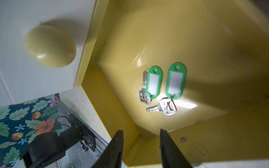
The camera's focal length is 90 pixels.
What lateral offset do the fingertips have to make up to be aligned with the pulled-out yellow drawer located at (x=174, y=36)?
A: right by 0.04 m
B: left by 0.04 m
=> A: right by 0.04 m
Determine the axial distance between the fingertips and the pulled-out yellow drawer located at (x=174, y=36).
A: 0.28 m
B: 0.57 m
C: 0.13 m
D: 0.06 m
=> D: 0.06 m
How much up or down, in tool terms, separates the jaws' aim from the pulled-out yellow drawer located at (x=174, y=36)?
A: down by 0.08 m
B: up by 0.08 m
=> B: up by 0.08 m
